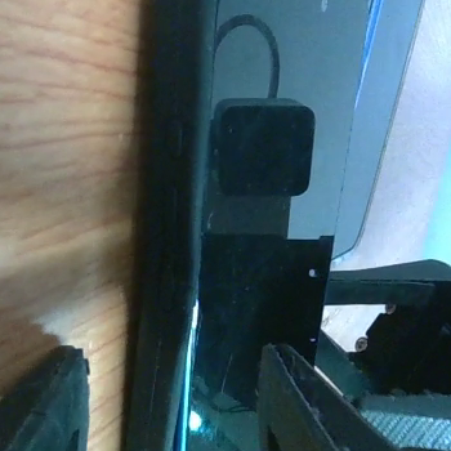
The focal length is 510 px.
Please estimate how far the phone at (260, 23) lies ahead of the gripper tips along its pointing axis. It's 1.2 inches.
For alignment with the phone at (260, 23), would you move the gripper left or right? From what I can see, right.
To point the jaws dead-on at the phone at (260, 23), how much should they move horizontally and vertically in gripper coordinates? Move the gripper 0.6 inches to the right and 2.4 inches up.
